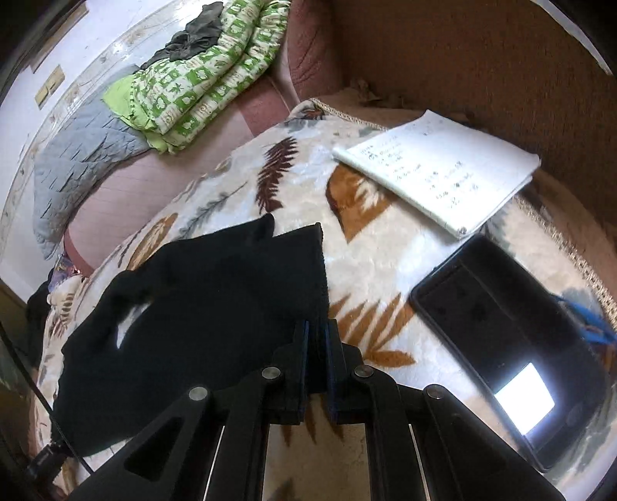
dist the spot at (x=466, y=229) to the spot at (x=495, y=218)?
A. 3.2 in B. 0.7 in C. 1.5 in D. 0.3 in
C. 1.5 in
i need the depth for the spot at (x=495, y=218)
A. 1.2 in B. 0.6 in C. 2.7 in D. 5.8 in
D. 5.8 in
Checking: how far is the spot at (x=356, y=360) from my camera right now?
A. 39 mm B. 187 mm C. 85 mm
C. 85 mm
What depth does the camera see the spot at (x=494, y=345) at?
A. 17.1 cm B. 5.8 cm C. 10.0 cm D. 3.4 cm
C. 10.0 cm
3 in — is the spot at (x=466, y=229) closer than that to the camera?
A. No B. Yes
A. No
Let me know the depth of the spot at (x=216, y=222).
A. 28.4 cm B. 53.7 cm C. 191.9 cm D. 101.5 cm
A. 28.4 cm
